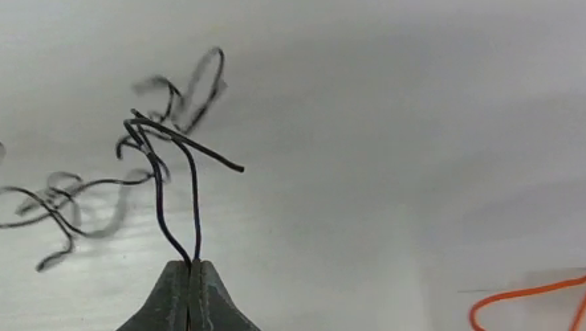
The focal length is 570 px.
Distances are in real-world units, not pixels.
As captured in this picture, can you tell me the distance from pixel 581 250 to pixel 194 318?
189 mm

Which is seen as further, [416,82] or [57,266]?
[416,82]

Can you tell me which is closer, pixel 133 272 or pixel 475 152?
pixel 133 272

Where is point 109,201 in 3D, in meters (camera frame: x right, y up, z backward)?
(-0.077, -0.015, -0.229)

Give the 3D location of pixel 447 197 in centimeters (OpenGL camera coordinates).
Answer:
(6.0, -1.3, -24.0)

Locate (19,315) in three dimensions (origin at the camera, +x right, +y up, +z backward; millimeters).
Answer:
(-111, -61, -215)

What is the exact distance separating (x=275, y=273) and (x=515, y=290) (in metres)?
0.091

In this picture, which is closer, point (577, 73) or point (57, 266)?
point (57, 266)

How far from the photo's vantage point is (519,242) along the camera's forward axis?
0.238m

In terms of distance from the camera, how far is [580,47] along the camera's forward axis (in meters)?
0.260

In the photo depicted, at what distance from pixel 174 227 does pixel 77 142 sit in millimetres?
56

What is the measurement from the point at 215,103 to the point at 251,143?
0.023 metres

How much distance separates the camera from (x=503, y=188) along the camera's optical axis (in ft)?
0.797

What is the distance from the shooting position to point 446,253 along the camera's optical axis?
0.235 m

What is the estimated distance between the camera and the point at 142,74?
24.4 cm

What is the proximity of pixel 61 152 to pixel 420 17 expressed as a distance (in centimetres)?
16.3

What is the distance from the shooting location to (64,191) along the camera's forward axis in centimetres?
22.9

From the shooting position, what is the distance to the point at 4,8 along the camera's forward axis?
0.810 ft

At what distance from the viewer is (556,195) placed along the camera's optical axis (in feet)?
0.800

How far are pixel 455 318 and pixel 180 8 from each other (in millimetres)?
171

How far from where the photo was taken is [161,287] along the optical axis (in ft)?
0.378
